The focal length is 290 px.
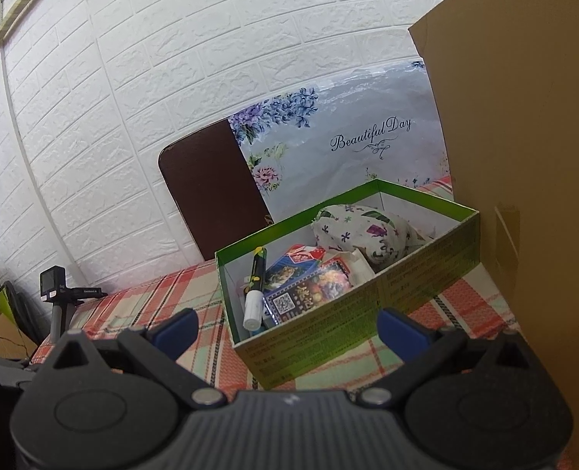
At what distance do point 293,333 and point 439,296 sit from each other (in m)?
0.163

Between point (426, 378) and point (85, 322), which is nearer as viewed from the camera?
point (426, 378)

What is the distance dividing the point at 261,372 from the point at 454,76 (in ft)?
1.059

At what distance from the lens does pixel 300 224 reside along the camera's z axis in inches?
16.77

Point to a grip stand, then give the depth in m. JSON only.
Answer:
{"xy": [60, 299], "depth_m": 0.499}

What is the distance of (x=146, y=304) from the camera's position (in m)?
0.495

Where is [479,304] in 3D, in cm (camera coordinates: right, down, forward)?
(18.8, 6.7, 23.1)

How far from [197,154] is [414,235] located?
41.1cm

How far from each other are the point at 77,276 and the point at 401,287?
77.5 centimetres

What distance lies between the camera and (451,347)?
0.233 feet

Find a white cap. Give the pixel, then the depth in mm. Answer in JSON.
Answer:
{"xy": [255, 295], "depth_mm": 271}

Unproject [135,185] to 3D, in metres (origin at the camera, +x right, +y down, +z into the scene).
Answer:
(-0.330, -0.109, 0.546)

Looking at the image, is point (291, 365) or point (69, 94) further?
point (69, 94)

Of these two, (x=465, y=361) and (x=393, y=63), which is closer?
(x=465, y=361)

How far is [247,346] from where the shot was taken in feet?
0.716

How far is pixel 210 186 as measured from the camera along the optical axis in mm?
538

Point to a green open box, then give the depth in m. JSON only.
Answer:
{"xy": [346, 326], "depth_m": 0.242}

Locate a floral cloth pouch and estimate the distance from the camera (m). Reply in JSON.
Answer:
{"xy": [361, 230], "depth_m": 0.288}

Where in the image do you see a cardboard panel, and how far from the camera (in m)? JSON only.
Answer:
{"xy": [515, 172], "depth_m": 0.157}

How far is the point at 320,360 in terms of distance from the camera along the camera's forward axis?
0.248m

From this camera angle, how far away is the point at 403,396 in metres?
0.055

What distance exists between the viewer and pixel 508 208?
18.4 centimetres
